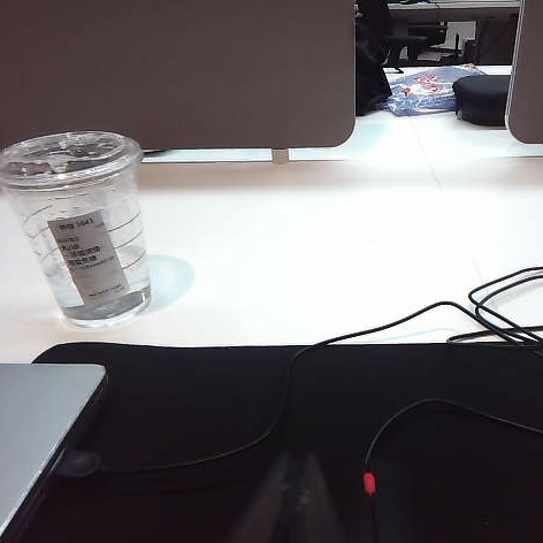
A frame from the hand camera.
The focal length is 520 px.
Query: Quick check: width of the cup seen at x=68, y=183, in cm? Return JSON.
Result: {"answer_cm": 7.7}
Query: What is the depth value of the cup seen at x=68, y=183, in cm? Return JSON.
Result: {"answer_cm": 32.9}
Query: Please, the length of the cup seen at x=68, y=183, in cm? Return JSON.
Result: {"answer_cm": 13.7}
